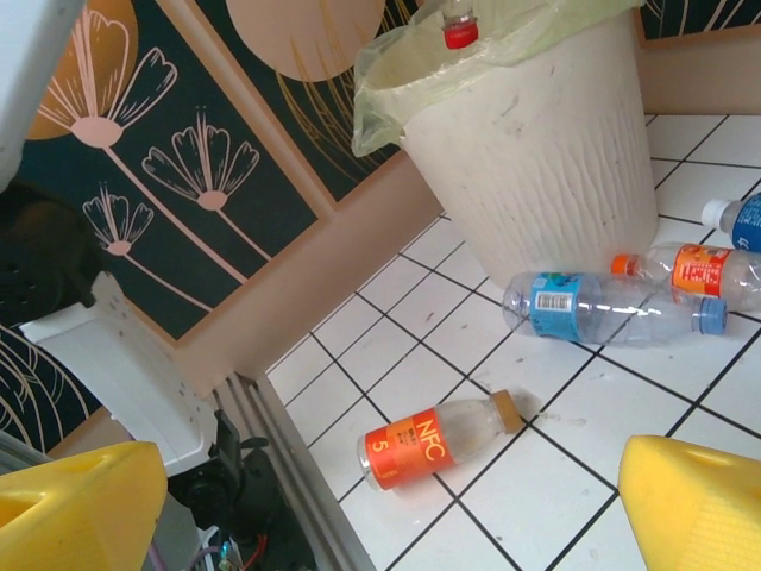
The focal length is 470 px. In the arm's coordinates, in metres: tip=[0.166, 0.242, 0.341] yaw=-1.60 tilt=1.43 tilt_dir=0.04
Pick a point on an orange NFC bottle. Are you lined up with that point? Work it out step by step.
Orange NFC bottle: pixel (440, 437)
Spot straight below the gripper: below the picture
Gap right in the picture ≈ -0.092 m
Gap up in the picture ≈ 0.219 m
Picture right, in the arm's axes = (cos(yaw), sin(yaw)) = (cos(-1.60), sin(-1.60)) = (-0.029, -1.000)
Picture up, in the arm's axes = (-sin(yaw), cos(yaw)) = (1.000, -0.029)
Move = gap right × picture right + gap up × picture up = -0.092 × (-0.029, -1.000) + 0.219 × (1.000, -0.029) = (0.222, 0.086) m
Target = tip + move = (0.166, 0.242) + (0.222, 0.086) = (0.388, 0.328) m
Distance to move = √(0.222² + 0.086²) = 0.238 m
Lined up (within 0.02 m)? 0.238 ≥ 0.02, so no
